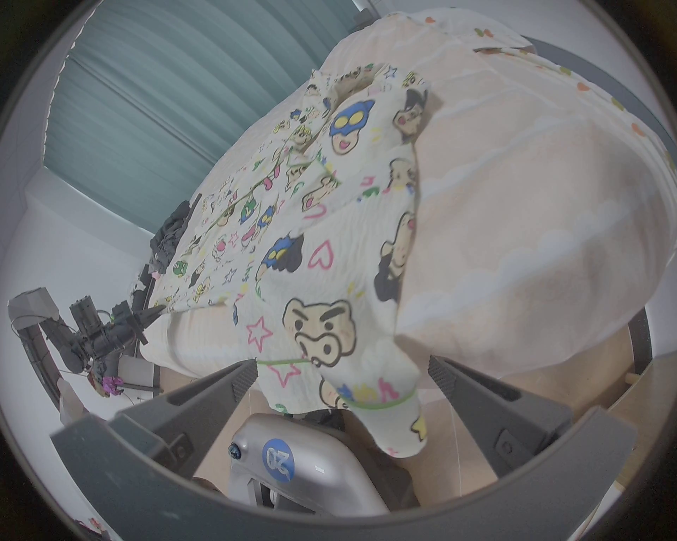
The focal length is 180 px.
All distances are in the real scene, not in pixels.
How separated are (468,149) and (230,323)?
27.5 cm

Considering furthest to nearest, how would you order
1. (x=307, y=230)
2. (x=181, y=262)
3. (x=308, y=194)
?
(x=181, y=262), (x=308, y=194), (x=307, y=230)

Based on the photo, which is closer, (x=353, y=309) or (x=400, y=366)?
(x=400, y=366)

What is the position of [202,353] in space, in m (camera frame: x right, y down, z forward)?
(-0.194, 0.119, 0.214)

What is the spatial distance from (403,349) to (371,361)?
0.023 meters

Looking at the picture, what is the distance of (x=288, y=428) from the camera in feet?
0.935

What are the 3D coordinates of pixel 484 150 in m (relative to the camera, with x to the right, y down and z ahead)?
(0.104, -0.085, 0.092)

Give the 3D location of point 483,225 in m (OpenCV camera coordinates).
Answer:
(0.083, -0.026, 0.084)

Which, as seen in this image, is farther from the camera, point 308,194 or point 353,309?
point 308,194

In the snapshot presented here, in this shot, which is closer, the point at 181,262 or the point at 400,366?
the point at 400,366

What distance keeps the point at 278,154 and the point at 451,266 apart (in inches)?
12.11

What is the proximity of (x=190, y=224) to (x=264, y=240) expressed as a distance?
74.8cm

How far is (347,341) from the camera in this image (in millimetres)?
97

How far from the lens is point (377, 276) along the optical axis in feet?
0.344

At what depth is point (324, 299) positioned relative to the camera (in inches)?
4.40

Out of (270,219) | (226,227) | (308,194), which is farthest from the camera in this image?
(226,227)

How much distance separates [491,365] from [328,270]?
0.116 metres

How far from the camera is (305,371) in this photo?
4.31 inches

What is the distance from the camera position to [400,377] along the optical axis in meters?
0.079

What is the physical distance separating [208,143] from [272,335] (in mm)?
1953

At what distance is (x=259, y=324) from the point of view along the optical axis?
14.0 centimetres

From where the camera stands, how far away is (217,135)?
3.866ft

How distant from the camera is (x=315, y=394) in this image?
103 mm
